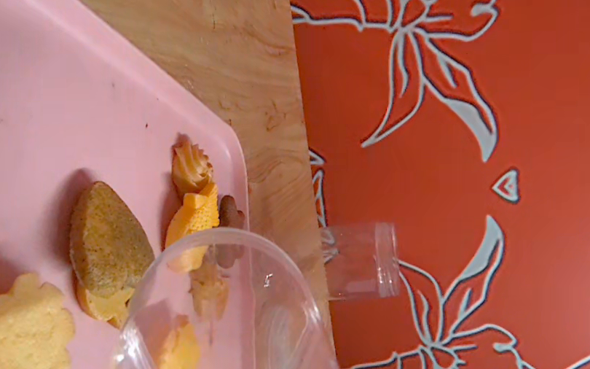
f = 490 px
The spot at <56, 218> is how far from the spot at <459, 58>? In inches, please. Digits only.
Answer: 25.3
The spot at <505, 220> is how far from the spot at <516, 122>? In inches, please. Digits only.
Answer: 5.0
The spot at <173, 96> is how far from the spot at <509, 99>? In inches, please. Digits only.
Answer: 21.5
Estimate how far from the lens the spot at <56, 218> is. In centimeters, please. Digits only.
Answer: 20.1
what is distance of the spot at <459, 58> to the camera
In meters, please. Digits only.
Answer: 0.733
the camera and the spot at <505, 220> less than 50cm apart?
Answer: no
